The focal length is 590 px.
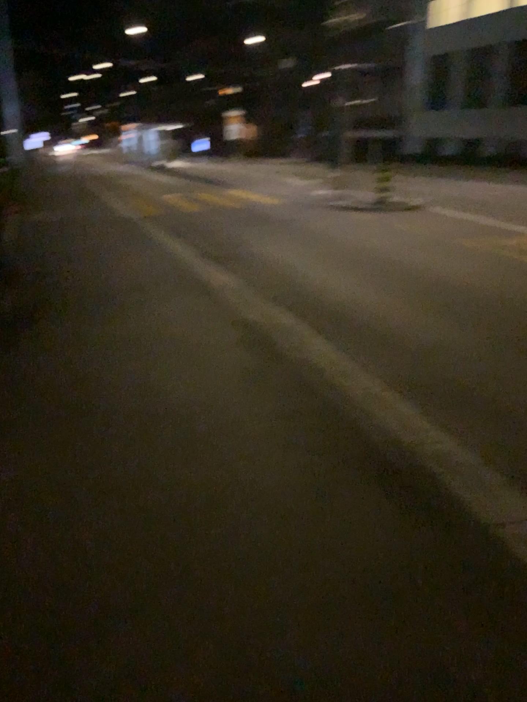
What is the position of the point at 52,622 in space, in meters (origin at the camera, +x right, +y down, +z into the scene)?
(-0.68, 0.91, 1.92)

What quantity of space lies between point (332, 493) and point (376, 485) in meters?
0.23

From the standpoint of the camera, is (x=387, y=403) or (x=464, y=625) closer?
(x=464, y=625)

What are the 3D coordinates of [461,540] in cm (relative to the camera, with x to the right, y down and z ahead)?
(81, 81, 242)

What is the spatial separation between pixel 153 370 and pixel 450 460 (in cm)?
207

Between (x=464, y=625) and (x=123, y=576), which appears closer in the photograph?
(x=464, y=625)

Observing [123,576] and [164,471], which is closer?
[123,576]

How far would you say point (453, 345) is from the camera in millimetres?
4957

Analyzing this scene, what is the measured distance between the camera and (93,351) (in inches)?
174

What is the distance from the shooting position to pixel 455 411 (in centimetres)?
383

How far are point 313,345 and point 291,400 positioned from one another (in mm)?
1182

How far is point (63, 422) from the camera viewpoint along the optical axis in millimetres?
3303

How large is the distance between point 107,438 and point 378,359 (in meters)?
2.32

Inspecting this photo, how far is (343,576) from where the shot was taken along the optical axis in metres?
2.18

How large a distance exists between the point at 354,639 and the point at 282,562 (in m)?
0.43

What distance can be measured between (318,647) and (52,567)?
1.00 meters

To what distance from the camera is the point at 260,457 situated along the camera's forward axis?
3.01 metres

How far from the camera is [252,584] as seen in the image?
212 cm

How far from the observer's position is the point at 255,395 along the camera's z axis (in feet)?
12.5

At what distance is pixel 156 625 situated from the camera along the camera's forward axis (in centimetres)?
192

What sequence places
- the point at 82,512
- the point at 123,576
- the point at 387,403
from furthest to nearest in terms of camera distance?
the point at 387,403 > the point at 82,512 > the point at 123,576

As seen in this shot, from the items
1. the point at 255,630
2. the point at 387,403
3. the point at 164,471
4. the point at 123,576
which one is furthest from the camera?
the point at 387,403

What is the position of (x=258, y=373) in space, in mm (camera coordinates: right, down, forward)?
(-31, 211, 4191)
